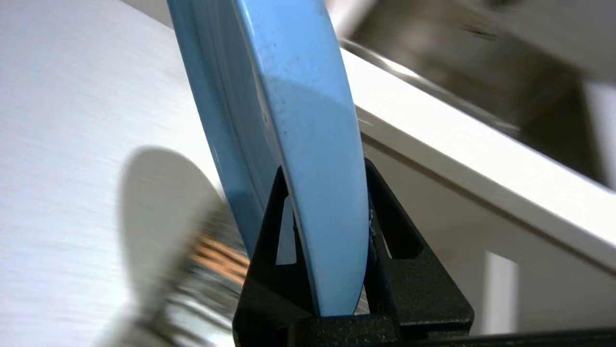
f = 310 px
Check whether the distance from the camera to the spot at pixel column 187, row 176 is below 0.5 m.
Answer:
Yes.
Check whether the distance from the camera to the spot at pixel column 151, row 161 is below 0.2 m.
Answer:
No.
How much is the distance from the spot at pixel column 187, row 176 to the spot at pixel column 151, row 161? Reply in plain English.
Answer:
distance from the spot at pixel column 187, row 176 to the spot at pixel column 151, row 161 is roughly 0.040 m
